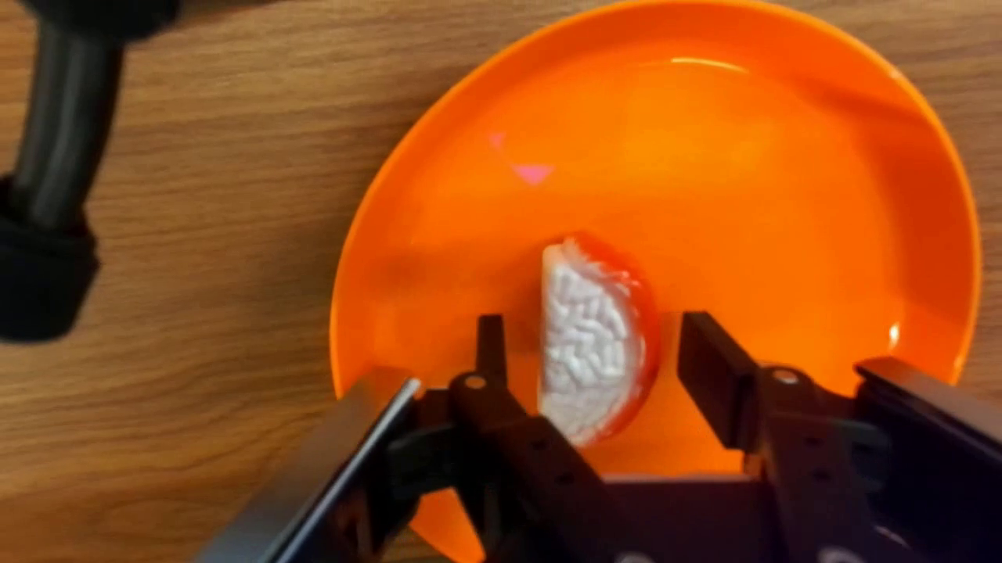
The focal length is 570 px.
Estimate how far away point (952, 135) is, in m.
0.17
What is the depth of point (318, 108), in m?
0.16
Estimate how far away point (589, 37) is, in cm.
14.7
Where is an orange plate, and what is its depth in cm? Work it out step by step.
Pixel: (701, 130)
Edge pixels: (357, 215), (968, 186)
Size in the image = sqrt((968 - 357)^2 + (215 - 186)^2) = 612 px
Actual size: about 16.3 cm
Distance from the camera = focal length * actual size / size in the image = 570 * 16.3 / 612 = 15.2 cm
